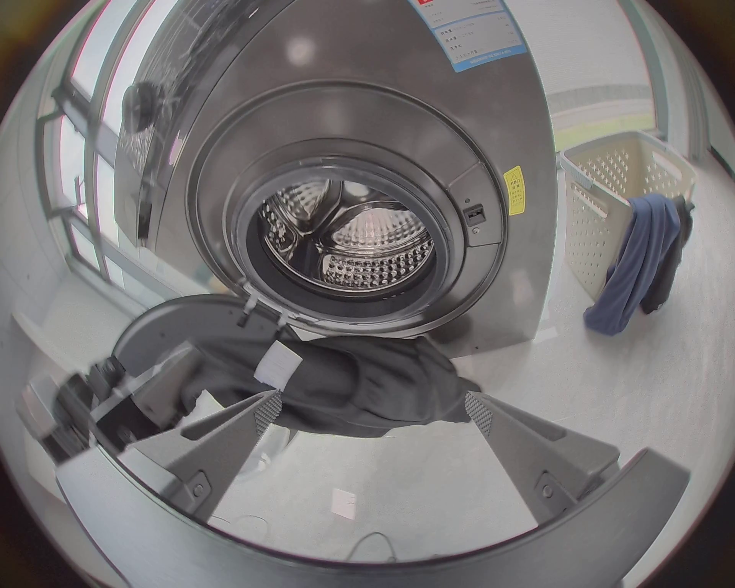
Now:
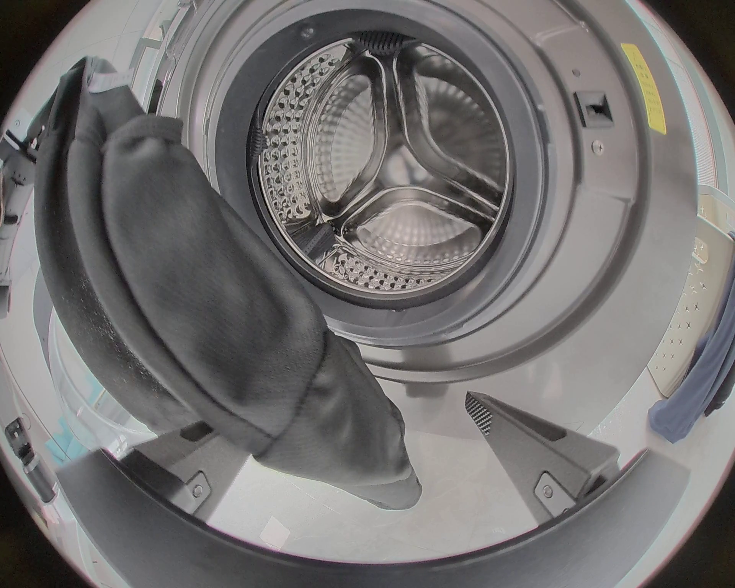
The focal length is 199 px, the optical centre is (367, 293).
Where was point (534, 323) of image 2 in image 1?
[461, 295]
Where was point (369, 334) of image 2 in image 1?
[379, 318]
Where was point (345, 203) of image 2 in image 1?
[317, 220]
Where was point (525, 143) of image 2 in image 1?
[438, 240]
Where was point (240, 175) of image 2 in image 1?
[260, 254]
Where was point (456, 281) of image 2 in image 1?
[418, 276]
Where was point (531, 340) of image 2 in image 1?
[463, 301]
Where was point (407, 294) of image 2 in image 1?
[391, 286]
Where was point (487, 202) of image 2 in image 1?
hidden
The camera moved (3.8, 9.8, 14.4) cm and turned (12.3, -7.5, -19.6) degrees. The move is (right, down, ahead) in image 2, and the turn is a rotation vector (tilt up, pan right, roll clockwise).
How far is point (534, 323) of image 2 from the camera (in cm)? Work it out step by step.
Match in image 1: (461, 295)
Lens distortion: too large to triangulate
Depth: about 12.8 cm
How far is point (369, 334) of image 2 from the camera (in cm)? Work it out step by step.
Match in image 1: (379, 318)
Lens distortion: small
Corrected for the turn = (379, 318) rotated by (-12.3, 7.5, 19.6) degrees = (389, 371)
Shift in y = 371 - 334 = 37 px
Pixels from centre = 371 - 293 = 78 px
Depth = (focal length * move down - pixels from centre * move ahead) / shift = (199 * 9.8 - 78 * 14.4) / 37 = (1950.2 - 1123.2) / 37 = 827 / 37 = 22.4 cm
